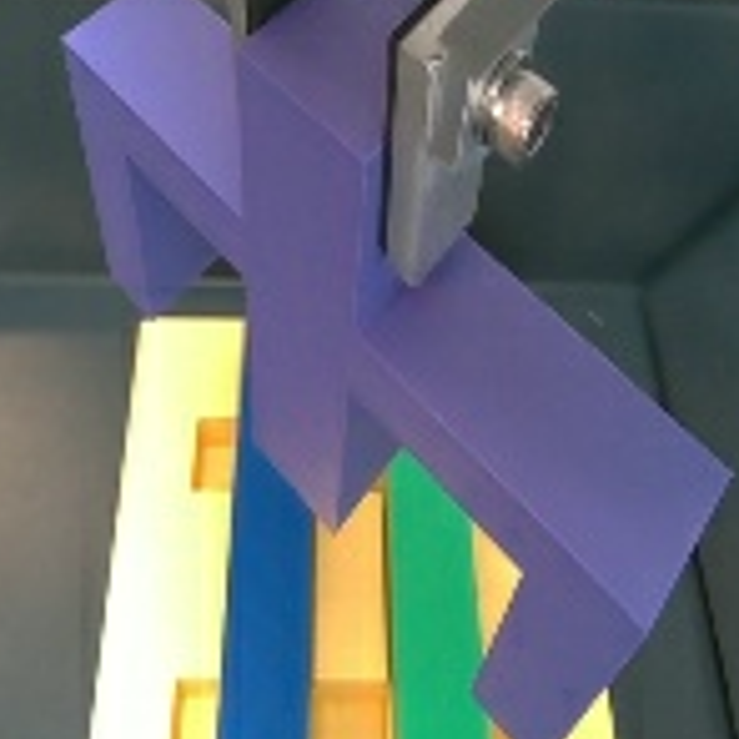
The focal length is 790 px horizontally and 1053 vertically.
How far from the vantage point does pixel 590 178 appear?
1.577 ft

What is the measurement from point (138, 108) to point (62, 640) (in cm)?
30.2

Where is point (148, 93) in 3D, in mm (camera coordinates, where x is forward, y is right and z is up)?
(175, -51, 48)

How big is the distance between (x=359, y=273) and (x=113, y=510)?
0.34 metres

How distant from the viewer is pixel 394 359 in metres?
0.15

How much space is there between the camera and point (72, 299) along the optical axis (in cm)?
49.8

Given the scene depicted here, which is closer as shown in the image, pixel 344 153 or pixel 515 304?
pixel 344 153

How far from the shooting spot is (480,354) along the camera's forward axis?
0.497ft

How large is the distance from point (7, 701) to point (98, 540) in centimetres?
7.6

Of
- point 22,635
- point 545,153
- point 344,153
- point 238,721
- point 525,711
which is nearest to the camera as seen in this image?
point 344,153

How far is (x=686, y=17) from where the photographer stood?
1.383 feet

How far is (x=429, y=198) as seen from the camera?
127 mm

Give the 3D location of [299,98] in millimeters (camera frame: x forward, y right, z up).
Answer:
(128, -12, 34)

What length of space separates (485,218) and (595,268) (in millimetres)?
80

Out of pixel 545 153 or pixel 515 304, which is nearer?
pixel 515 304

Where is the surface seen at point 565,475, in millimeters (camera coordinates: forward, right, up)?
(141, 34, -14)

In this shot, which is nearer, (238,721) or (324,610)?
(238,721)

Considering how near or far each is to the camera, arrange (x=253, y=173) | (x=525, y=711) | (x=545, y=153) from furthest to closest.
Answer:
(x=545, y=153) > (x=525, y=711) > (x=253, y=173)

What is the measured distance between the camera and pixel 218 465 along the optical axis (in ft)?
1.38

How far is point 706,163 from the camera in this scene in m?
0.48

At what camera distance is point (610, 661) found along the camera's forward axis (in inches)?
5.56

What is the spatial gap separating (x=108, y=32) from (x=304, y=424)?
0.280ft

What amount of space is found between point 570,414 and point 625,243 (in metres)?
0.39
